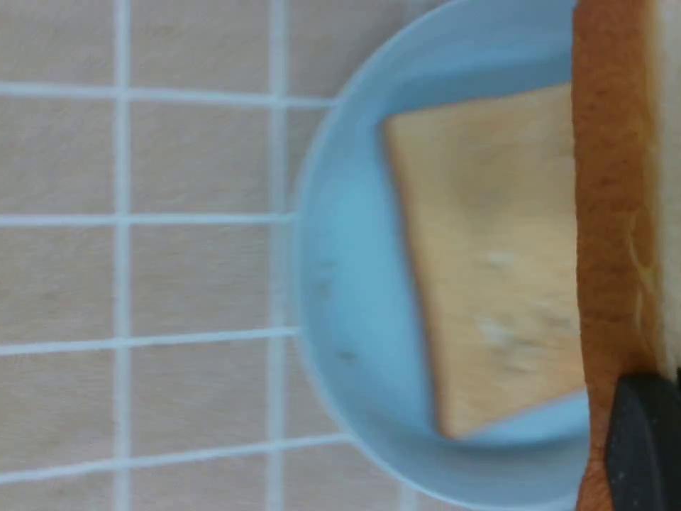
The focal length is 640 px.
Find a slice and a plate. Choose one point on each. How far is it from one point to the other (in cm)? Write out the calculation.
Slice: pixel (479, 151), depth ≈ 24.1 cm
Plate: pixel (485, 48), depth ≈ 24.6 cm
Gap in the image plane ≈ 4.0 cm
Depth gap = 24.6 − 24.1 = 0.5 cm
Distance = √(gap in the image plane² + depth gap²) = √(4.0² + 0.5²) = 4.0 cm
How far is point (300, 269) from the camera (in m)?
0.230
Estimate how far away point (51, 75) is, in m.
0.205
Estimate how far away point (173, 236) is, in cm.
21.8
